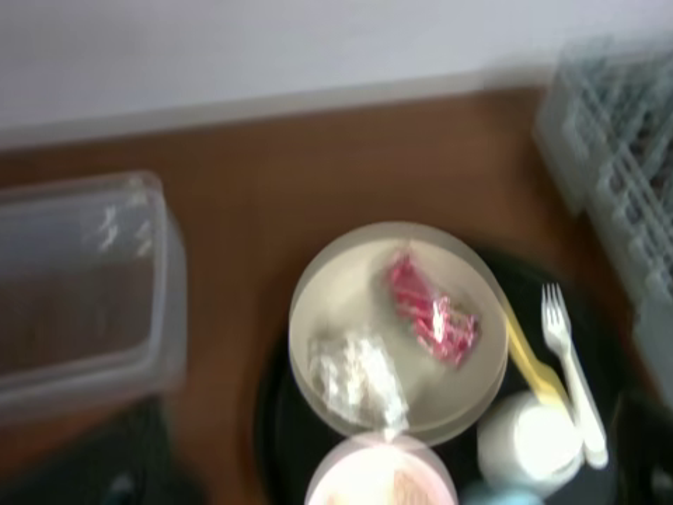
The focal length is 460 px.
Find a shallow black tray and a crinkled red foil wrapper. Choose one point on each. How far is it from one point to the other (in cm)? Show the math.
Shallow black tray: pixel (296, 439), depth ≈ 41.3 cm
Crinkled red foil wrapper: pixel (445, 327), depth ≈ 44.7 cm
Difference in the image plane ≈ 16.9 cm
Depth difference = 44.7 - 41.3 = 3.4 cm
Straight-line distance = √(difference in the image plane² + depth difference²) = √(16.9² + 3.4²) = 17.2 cm
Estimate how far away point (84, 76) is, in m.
0.53
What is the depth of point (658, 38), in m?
0.66
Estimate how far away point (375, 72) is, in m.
0.61
